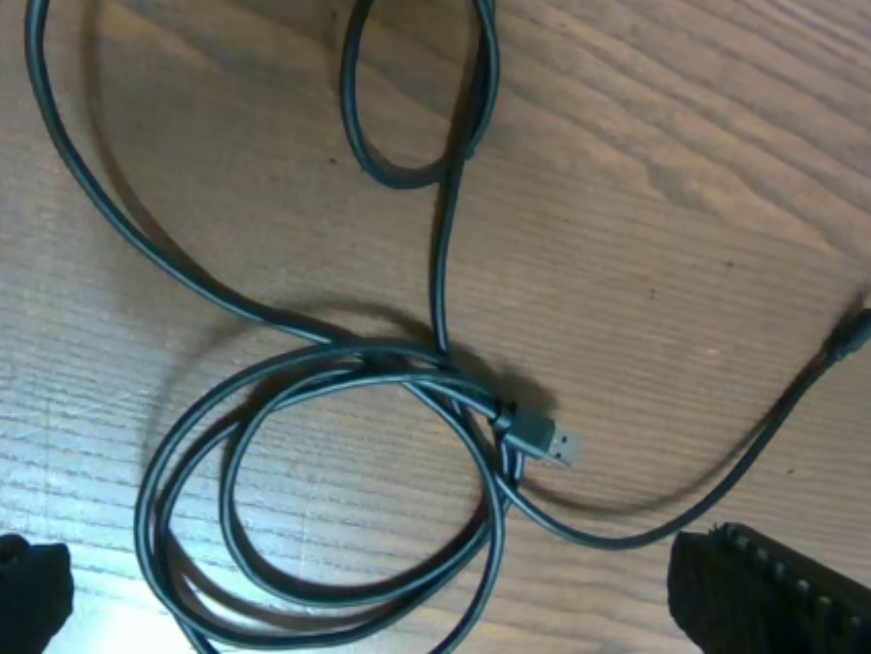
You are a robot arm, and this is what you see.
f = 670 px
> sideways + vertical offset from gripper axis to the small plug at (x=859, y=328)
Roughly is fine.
right by 21 cm and down by 5 cm
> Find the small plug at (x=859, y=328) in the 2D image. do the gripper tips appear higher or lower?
lower
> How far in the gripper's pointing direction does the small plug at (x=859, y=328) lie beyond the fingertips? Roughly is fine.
roughly 19 cm
